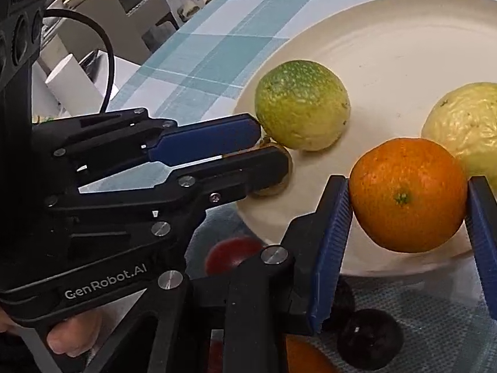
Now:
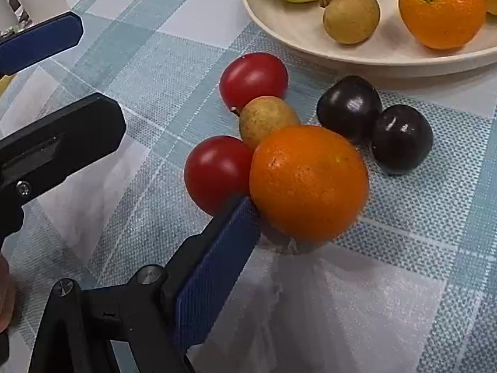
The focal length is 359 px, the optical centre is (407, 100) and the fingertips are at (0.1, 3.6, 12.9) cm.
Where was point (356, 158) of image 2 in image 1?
[329, 372]
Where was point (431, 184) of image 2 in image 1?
out of view
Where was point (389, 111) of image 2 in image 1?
[358, 317]
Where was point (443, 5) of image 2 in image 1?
[413, 209]
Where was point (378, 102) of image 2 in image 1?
[353, 304]
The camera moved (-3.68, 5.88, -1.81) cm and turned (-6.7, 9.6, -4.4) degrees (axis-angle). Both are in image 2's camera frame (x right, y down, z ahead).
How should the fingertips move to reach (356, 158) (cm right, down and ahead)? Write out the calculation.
Same point in image 1: (329, 372)
Lens distortion: too large to triangulate
Depth ≈ 11.1 cm
Right of the camera = (x - centre x) × depth / focal length = (356 - 407) × 11.1 / 359 = -1.6 cm
Down from the camera = (y - centre y) × depth / focal length = (158 - 100) × 11.1 / 359 = 1.8 cm
Offset = (right, down, depth) - fingertips = (-1.6, 1.8, 11.1) - (0.1, 3.6, 12.9) = (-1.7, -1.8, -1.8) cm
Between the fingers? no
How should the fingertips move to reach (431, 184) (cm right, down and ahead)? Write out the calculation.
Same point in image 1: out of view, so can't triangulate
Depth ≈ 13.3 cm
Right of the camera = (x - centre x) × depth / focal length = (431 - 407) × 13.3 / 359 = 0.9 cm
Down from the camera = (y - centre y) × depth / focal length = (184 - 100) × 13.3 / 359 = 3.1 cm
Offset = (right, down, depth) - fingertips = (0.9, 3.1, 13.3) - (0.1, 3.6, 12.9) = (0.8, -0.5, 0.4) cm
Between the fingers? yes
